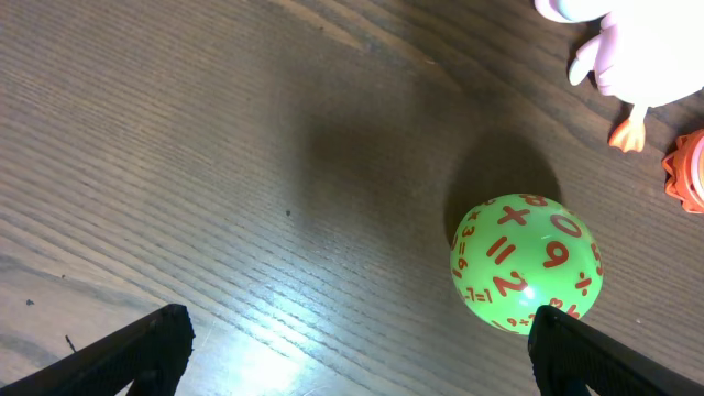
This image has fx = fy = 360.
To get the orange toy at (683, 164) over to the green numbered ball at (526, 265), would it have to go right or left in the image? left
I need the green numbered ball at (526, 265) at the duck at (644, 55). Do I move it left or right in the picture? right
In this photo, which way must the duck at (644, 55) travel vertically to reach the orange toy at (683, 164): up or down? down
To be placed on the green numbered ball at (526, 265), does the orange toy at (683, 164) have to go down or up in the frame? down
